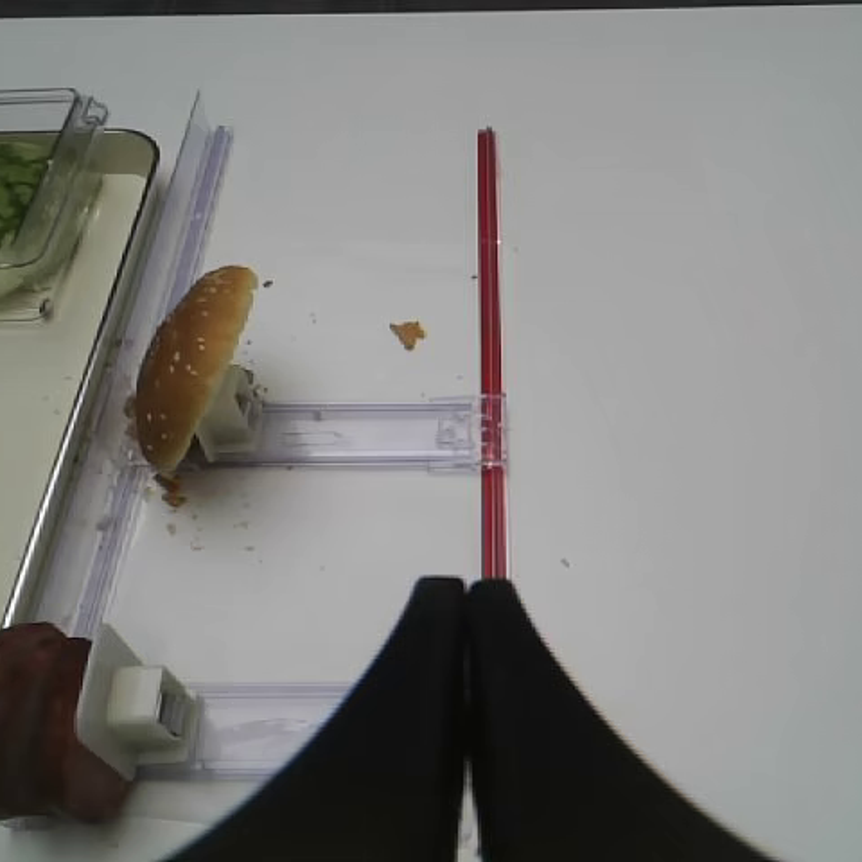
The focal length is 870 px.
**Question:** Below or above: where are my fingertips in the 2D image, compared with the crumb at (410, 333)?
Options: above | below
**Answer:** below

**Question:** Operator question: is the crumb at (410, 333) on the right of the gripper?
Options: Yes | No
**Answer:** No

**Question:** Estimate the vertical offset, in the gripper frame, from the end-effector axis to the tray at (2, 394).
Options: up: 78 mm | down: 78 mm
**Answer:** down: 78 mm

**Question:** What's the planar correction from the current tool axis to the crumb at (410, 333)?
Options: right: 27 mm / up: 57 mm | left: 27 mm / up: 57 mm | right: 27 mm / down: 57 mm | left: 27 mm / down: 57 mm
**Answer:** left: 27 mm / down: 57 mm

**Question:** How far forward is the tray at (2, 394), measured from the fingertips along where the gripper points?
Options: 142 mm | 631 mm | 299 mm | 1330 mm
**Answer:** 299 mm

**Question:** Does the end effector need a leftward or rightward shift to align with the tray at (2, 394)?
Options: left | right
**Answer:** left

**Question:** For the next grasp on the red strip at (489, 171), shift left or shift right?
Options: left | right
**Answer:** right

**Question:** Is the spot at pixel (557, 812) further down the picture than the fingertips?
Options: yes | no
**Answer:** yes

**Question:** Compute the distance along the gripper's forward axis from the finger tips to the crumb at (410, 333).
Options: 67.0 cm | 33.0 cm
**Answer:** 33.0 cm

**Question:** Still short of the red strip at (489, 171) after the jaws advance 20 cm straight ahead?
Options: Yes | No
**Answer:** Yes

